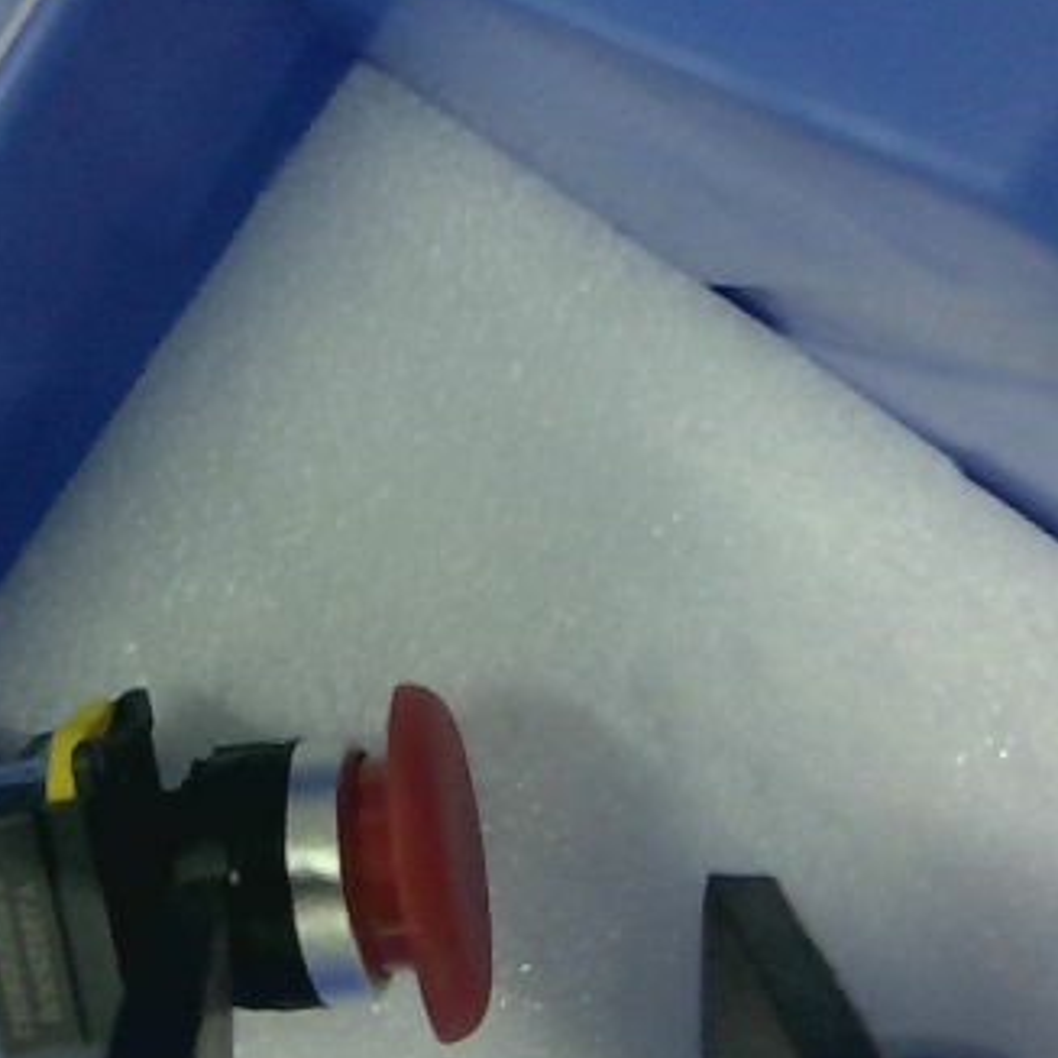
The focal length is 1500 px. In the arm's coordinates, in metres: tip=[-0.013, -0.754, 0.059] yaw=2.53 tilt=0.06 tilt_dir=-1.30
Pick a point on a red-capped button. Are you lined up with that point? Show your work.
Red-capped button: pixel (406, 807)
Spot straight below the gripper: (461, 964)
Gap right in the image ≈ -0.005 m
Gap up in the image ≈ 0.017 m
Image right, in the arm's axes = (cos(yaw), sin(yaw)) = (cos(2.53), sin(2.53)) = (-0.819, 0.574)
Image up, in the arm's axes = (-sin(yaw), cos(yaw)) = (-0.574, -0.819)
Move = gap right × image right + gap up × image up = -0.005 × (-0.819, 0.574) + 0.017 × (-0.574, -0.819) = (-0.006, -0.017) m
Target = tip + move = (-0.013, -0.754) + (-0.006, -0.017) = (-0.019, -0.771) m
Distance to move = √((-0.006)² + (-0.017)²) = 0.018 m
Lined up (within 0.02 m)? 0.018 < 0.02, so yes
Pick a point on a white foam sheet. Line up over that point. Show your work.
White foam sheet: pixel (448, 444)
Spot straight below the gripper: (461, 964)
Gap right in the image ≈ 0.001 m
Gap up in the image ≈ 0.053 m
Image right, in the arm's axes = (cos(yaw), sin(yaw)) = (cos(2.53), sin(2.53)) = (-0.819, 0.574)
Image up, in the arm's axes = (-sin(yaw), cos(yaw)) = (-0.574, -0.819)
Move = gap right × image right + gap up × image up = 0.001 × (-0.819, 0.574) + 0.053 × (-0.574, -0.819) = (-0.031, -0.043) m
Target = tip + move = (-0.013, -0.754) + (-0.031, -0.043) = (-0.044, -0.797) m
Distance to move = √((-0.031)² + (-0.043)²) = 0.053 m
Lined up already (within 0.02 m)? 0.053 ≥ 0.02, so no
